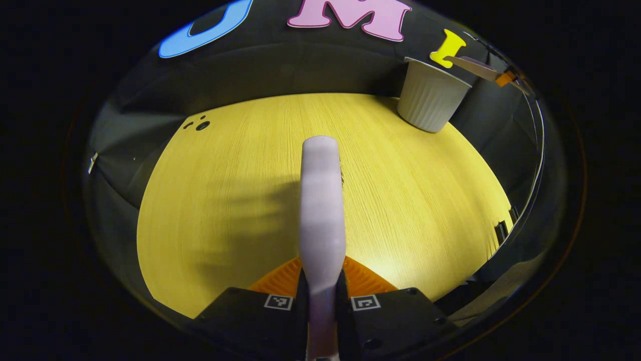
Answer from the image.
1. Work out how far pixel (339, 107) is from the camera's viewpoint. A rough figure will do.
414 mm
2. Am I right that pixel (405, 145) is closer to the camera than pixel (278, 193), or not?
Nope
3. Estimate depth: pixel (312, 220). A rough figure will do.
108 mm
